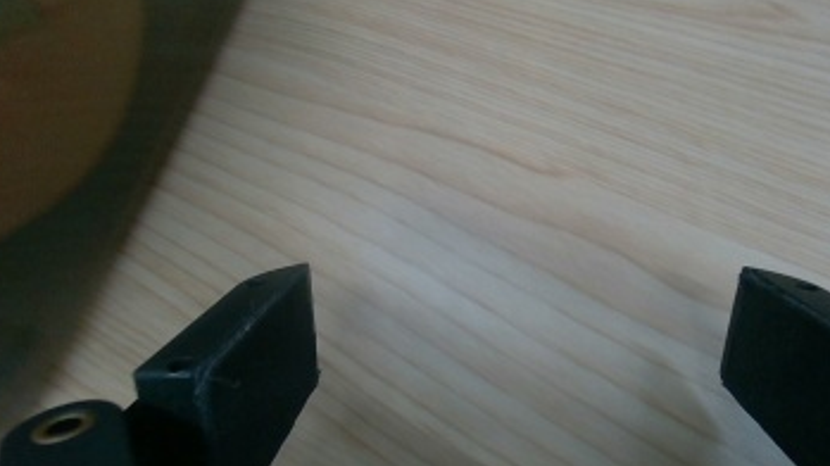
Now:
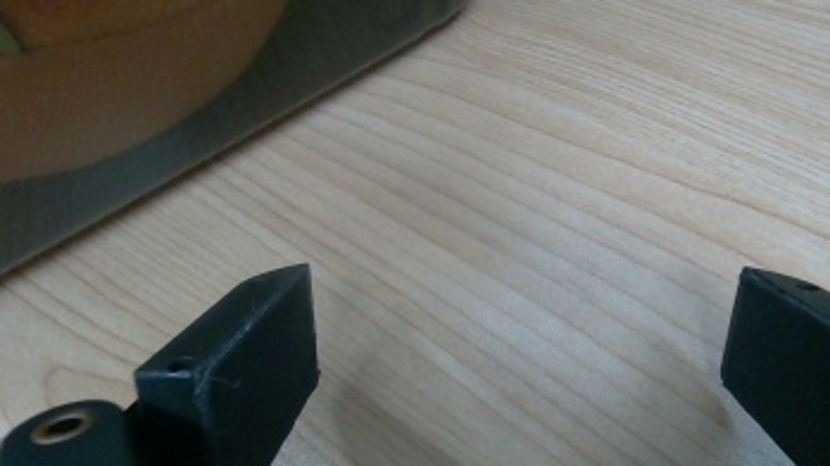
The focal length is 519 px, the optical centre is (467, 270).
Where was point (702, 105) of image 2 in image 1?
[411, 56]
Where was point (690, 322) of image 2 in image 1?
[364, 228]
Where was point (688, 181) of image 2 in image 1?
[386, 118]
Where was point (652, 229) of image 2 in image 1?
[347, 159]
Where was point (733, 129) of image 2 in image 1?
[433, 73]
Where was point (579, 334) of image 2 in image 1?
[268, 247]
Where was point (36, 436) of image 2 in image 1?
on the gripper
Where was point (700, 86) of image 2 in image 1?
[413, 41]
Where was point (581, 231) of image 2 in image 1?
[287, 166]
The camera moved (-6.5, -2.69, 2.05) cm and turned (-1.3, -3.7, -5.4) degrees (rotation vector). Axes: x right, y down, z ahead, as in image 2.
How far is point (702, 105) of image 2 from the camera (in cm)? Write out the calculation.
Same point in image 1: (411, 56)
Lens distortion: small
Corrected for the turn = (411, 56) rotated by (1.3, 3.7, 5.4) degrees = (465, 40)
Parallax in x = 465 - 702 = -237 px
Pixels from centre = 465 - 467 = -2 px
Depth = (focal length × move right - pixels from centre × move ahead) / parallax = (519 × (-6.5) - (-2) × 2.05) / (-237) = (-3373.5 - (-4.1)) / (-237) = -3369.4 / (-237) = 14.2 cm
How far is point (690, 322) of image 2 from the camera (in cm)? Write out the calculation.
Same point in image 1: (364, 228)
Lens distortion: small
Corrected for the turn = (364, 228) rotated by (1.3, 3.7, 5.4) degrees = (403, 209)
Parallax in x = 403 - 690 = -287 px
Pixels from centre = 403 - 467 = -64 px
Depth = (focal length × move right - pixels from centre × move ahead) / parallax = (519 × (-6.5) - (-64) × 2.05) / (-287) = (-3373.5 - (-131.2)) / (-287) = -3242.3 / (-287) = 11.3 cm
